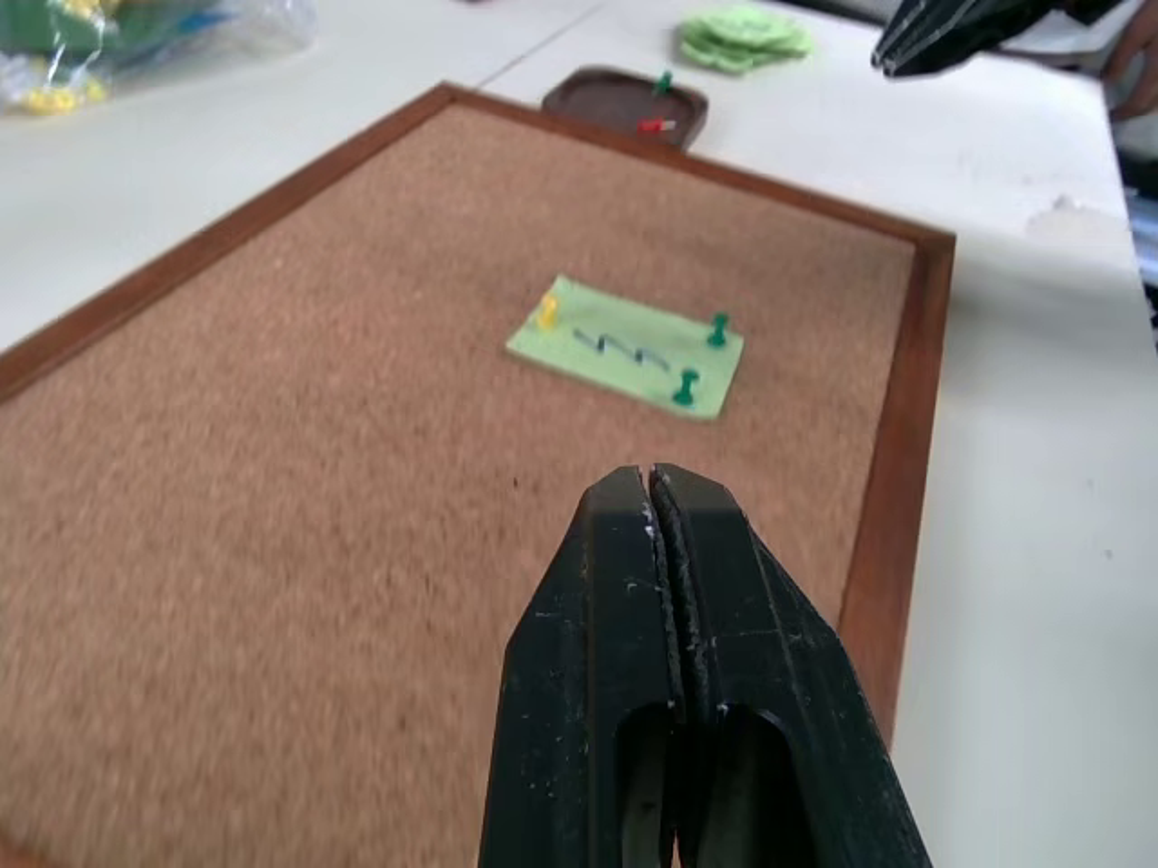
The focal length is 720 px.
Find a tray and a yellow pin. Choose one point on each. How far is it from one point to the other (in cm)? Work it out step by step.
Tray: pixel (630, 105), depth ≈ 42.5 cm
Yellow pin: pixel (549, 310), depth ≈ 27.9 cm
Difference in the image plane ≈ 15.3 cm
Depth difference = 42.5 - 27.9 = 14.6 cm
Distance = sqrt(difference in the image plane^2 + depth difference^2) = sqrt(15.3^2 + 14.6^2) = 21.1 cm
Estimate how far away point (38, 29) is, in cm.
34.7
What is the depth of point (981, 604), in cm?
21.4
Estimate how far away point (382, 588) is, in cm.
19.3
